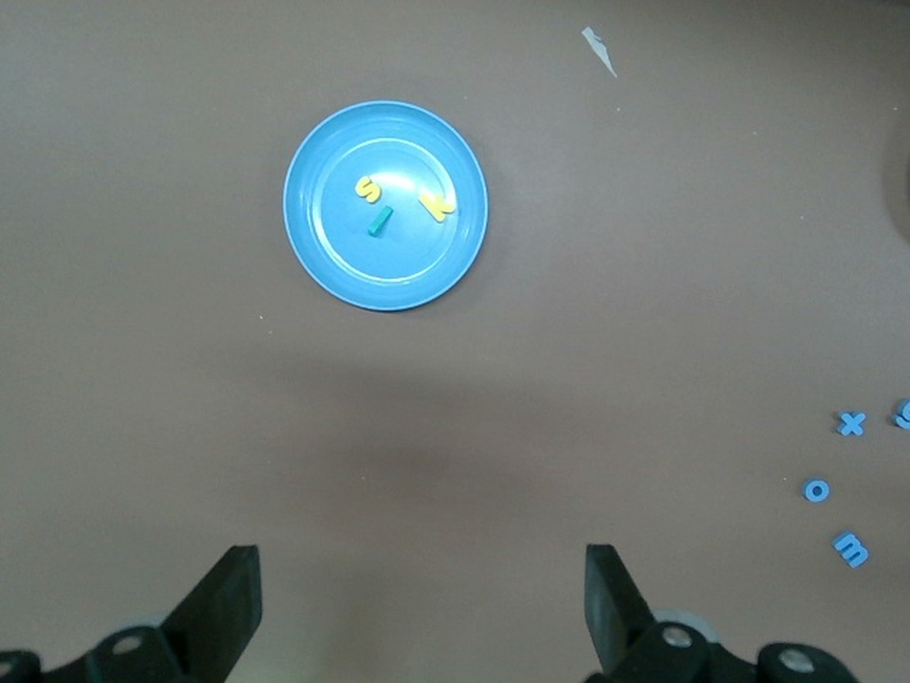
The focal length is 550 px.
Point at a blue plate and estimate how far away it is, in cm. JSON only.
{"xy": [340, 263], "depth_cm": 55.4}
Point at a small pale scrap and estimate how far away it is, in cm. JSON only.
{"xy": [602, 49], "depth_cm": 52.5}
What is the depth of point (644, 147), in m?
0.540
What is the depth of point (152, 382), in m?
0.586
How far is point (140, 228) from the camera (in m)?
0.560
